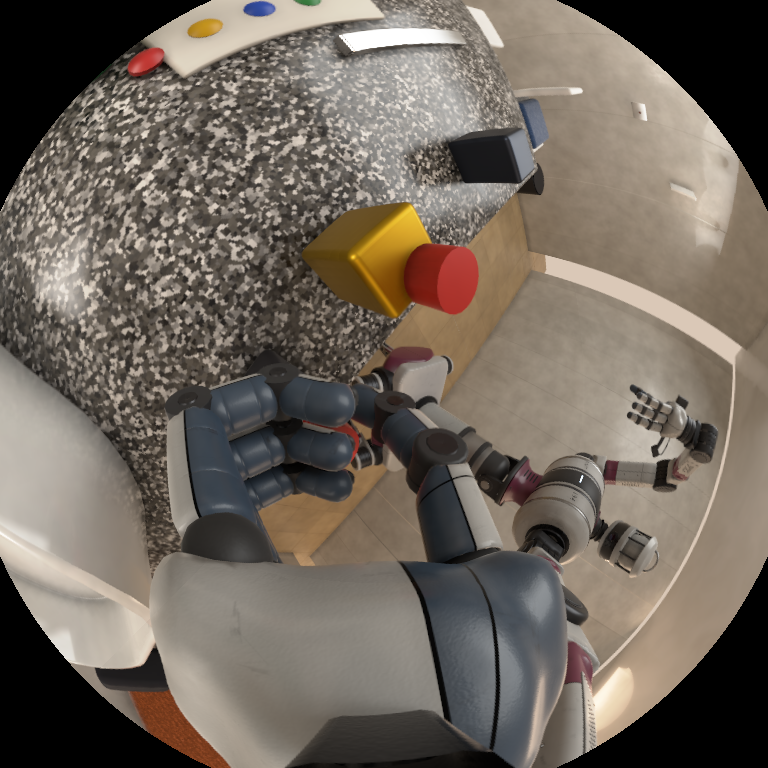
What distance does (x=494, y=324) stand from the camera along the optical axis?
7.385 feet

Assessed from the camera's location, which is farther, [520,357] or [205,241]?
[520,357]

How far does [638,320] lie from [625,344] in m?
0.371

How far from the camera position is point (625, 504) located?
1045mm

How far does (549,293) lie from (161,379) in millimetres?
2869

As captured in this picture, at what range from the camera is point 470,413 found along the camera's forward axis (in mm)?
2017

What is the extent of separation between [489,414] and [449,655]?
210.4cm

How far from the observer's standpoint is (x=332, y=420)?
8.1 cm

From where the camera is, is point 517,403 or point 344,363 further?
point 517,403

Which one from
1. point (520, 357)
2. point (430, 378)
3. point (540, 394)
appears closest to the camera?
point (430, 378)

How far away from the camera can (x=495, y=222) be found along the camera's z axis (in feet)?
5.284

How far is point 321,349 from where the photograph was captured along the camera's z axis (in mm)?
229

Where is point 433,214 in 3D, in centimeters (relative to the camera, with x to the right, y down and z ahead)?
(5.5, -18.7, 23.4)

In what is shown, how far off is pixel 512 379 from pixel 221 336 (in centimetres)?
216.3

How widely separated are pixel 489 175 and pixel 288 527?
7.076ft

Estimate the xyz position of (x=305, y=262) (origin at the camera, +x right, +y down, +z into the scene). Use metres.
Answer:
(-0.063, -0.098, 0.181)

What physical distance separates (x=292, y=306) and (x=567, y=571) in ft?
6.792

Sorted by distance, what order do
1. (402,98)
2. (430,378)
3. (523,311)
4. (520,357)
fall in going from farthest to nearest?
1. (523,311)
2. (520,357)
3. (430,378)
4. (402,98)

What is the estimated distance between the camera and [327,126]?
4.93 inches

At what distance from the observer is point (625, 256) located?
125.1 centimetres

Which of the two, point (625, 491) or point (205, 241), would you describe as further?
point (625, 491)

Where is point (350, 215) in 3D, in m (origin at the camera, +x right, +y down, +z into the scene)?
(-0.025, -0.127, 0.161)

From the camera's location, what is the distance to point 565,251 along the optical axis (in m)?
1.769
